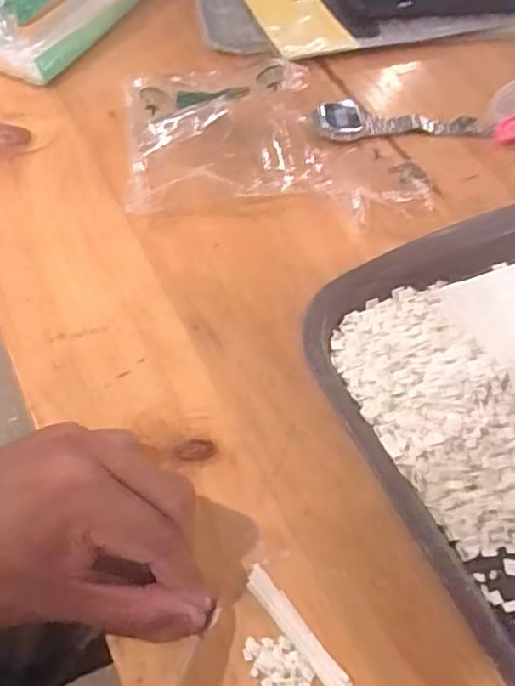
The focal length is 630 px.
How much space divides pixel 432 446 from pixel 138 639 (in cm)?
16.4

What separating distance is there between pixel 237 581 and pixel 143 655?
0.053 m

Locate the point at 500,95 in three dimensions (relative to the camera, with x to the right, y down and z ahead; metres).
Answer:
(0.188, -0.195, 0.527)

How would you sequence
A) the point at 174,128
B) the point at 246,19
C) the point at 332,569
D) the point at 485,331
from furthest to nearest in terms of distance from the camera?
the point at 246,19 > the point at 174,128 > the point at 485,331 > the point at 332,569

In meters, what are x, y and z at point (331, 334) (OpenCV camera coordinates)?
(0.040, -0.005, 0.364)

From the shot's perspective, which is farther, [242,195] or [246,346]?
[242,195]

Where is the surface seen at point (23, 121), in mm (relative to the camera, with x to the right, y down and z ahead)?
(-176, -166, 450)

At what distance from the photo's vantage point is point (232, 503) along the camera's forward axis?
1.025 ft

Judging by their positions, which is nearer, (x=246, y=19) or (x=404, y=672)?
(x=404, y=672)

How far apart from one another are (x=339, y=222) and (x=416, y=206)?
57 millimetres

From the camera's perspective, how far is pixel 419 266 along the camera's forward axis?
39.8cm

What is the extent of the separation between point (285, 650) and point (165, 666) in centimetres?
5.3

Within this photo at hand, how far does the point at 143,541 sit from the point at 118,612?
3.7 centimetres

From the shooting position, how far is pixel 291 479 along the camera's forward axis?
325 millimetres

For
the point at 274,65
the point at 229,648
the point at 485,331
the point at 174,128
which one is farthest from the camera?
the point at 274,65

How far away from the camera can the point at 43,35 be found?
0.472m

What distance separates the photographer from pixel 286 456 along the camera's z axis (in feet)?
1.088

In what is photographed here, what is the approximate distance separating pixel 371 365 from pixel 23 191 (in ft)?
0.857

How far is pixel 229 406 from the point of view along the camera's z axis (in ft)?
1.132

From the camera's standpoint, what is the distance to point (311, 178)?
44.4cm

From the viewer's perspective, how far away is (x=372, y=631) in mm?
297

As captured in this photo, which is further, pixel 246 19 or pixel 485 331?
pixel 246 19

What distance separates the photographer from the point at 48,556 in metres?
0.235
